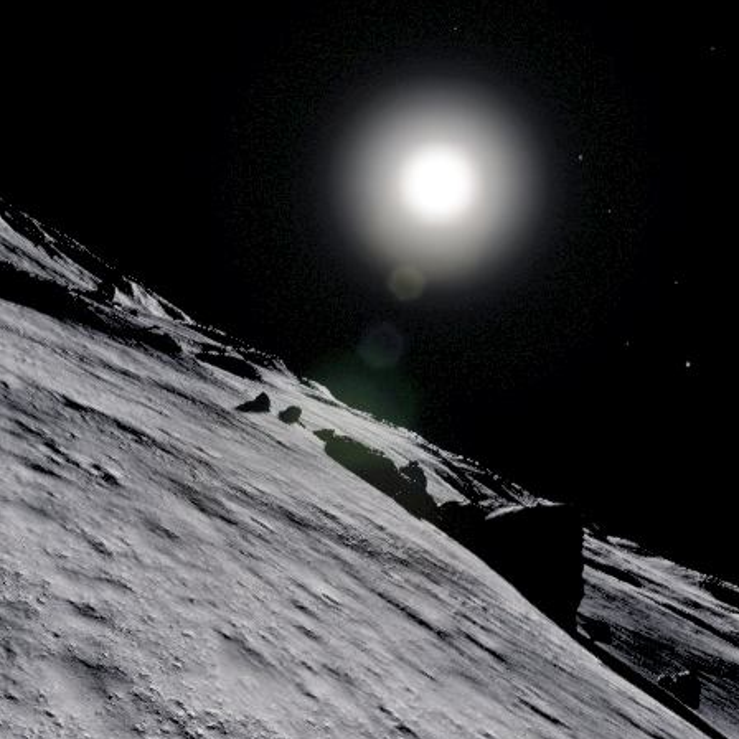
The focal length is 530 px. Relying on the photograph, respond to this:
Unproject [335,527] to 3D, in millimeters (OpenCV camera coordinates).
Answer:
(-1128, 5508, 19752)

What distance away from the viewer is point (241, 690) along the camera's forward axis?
7.75 metres

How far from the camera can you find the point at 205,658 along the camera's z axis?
8039 mm

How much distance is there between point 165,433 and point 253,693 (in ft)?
49.1

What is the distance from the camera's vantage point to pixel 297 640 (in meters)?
9.95

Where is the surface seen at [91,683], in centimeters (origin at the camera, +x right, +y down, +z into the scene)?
(-306, 344, 649)

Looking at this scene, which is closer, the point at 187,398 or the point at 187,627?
the point at 187,627

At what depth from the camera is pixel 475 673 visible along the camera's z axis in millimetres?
12600

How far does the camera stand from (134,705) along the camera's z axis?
6.50 metres

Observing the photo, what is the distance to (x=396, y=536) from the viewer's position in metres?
23.6

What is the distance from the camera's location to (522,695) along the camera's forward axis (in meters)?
12.7

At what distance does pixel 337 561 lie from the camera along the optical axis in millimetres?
15813

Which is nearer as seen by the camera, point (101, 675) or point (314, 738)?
point (101, 675)

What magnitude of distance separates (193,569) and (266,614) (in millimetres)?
1620

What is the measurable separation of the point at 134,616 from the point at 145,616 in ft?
0.63

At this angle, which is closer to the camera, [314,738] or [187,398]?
[314,738]

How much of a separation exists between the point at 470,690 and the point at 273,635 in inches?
184

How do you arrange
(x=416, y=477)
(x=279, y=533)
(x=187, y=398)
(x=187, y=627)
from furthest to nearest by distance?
1. (x=416, y=477)
2. (x=187, y=398)
3. (x=279, y=533)
4. (x=187, y=627)

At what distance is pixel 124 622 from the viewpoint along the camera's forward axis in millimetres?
7917

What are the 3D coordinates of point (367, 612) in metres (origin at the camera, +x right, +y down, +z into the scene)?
(0.00, 5.56, 13.03)

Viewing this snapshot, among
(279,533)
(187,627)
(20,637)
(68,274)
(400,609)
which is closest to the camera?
(20,637)

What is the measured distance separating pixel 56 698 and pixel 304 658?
4.25m

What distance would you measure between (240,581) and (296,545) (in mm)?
4345
